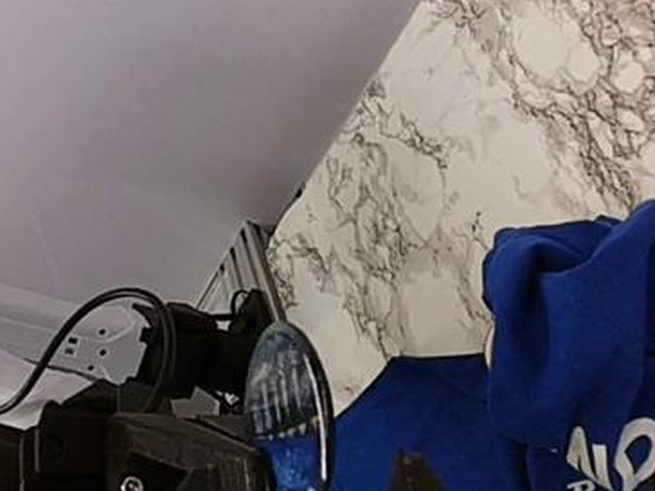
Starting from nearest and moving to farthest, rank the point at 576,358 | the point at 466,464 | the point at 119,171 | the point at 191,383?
the point at 576,358, the point at 466,464, the point at 191,383, the point at 119,171

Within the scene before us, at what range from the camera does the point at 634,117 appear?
1.129 ft

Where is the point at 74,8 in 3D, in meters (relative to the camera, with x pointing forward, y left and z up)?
(0.569, 0.260, 0.241)

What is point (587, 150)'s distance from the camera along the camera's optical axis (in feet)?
1.213

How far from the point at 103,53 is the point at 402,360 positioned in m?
0.441

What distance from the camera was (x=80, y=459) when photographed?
0.176 m

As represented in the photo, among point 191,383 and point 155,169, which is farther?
point 155,169

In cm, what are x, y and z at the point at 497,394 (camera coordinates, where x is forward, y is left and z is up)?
(22.3, -6.4, -5.6)

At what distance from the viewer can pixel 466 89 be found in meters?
0.492

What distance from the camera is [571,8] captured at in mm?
410

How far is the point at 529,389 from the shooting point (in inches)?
8.50

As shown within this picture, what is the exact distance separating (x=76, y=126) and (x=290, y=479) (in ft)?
2.032

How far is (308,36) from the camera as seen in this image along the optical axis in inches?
26.02

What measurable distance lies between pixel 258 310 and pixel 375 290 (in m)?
0.186

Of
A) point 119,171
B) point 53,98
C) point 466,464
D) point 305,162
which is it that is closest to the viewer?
point 466,464

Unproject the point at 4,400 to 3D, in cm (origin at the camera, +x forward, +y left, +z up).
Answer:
(30.5, 17.6, -8.9)

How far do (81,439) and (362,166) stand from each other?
45.5cm

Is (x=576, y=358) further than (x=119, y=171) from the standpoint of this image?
No

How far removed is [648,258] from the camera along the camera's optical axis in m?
0.202

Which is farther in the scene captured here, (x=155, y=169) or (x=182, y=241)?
(x=182, y=241)

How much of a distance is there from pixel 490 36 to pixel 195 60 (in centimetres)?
32.3

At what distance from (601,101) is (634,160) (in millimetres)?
54

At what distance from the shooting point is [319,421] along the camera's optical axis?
10.9cm
